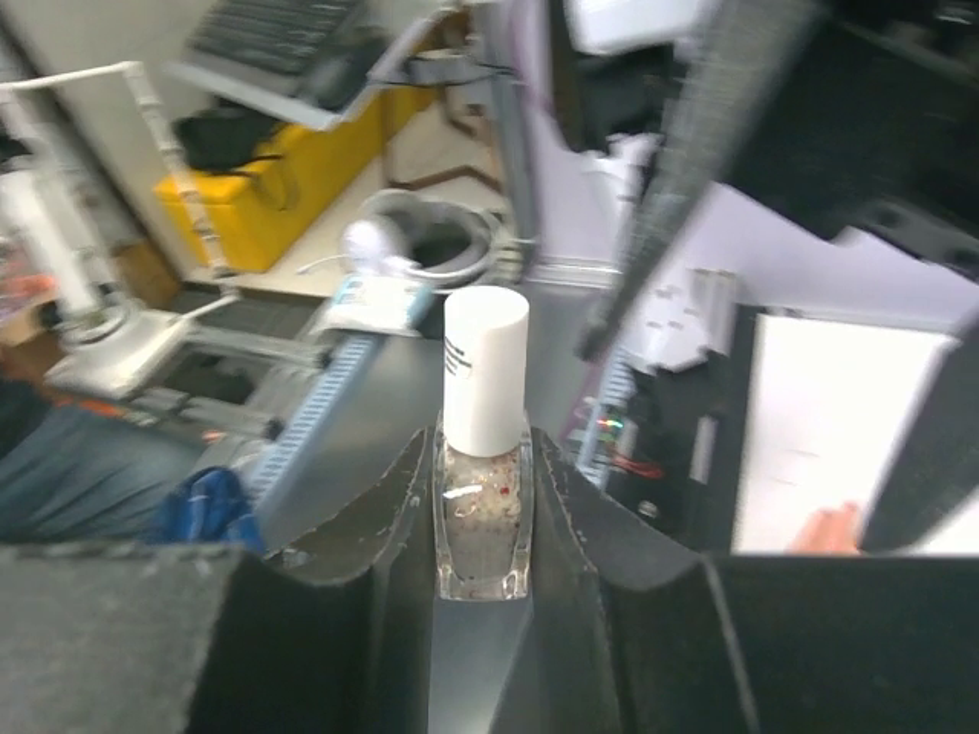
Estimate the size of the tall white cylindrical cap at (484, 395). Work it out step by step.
Real size: about 3.3 cm
Opposite edges: (483, 456), (487, 287)
Size in pixels = sqrt((487 - 483)^2 + (456 - 287)^2) = 169 px
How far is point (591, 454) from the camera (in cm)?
65.4
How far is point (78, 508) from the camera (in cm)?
82.4
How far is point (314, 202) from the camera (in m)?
2.624
